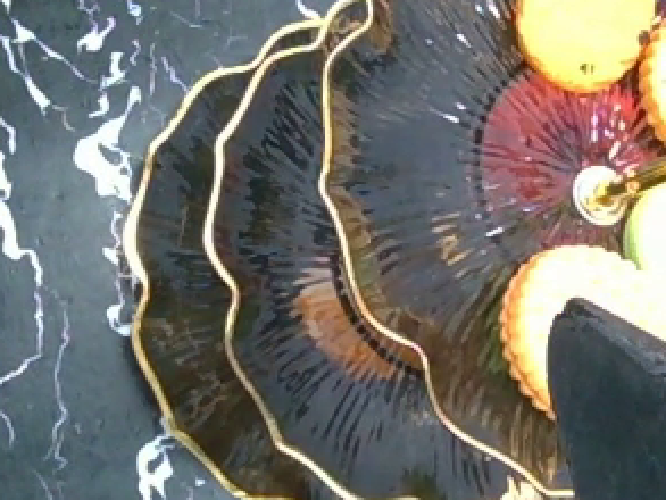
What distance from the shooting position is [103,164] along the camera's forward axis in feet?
1.560

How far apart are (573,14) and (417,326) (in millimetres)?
99

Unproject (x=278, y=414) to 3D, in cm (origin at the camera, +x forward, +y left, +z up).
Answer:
(32.9, 1.9, -5.4)

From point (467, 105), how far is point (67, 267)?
27.4 centimetres

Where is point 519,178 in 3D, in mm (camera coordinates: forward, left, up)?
(256, -47, 19)

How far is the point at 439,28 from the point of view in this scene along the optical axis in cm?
24.9

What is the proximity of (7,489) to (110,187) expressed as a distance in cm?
14.9

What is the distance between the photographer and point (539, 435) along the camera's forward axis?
0.242 m

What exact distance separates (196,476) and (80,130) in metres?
0.176

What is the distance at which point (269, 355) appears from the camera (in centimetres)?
32.6

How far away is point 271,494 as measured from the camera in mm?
442

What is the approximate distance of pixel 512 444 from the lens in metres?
0.236

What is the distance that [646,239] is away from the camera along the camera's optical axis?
265mm

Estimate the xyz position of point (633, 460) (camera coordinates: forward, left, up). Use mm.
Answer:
(120, -35, -25)

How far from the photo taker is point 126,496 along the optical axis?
464 mm

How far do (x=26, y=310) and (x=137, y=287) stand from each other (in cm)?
5.4

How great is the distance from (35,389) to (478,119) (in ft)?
0.950

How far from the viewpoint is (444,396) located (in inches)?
9.04
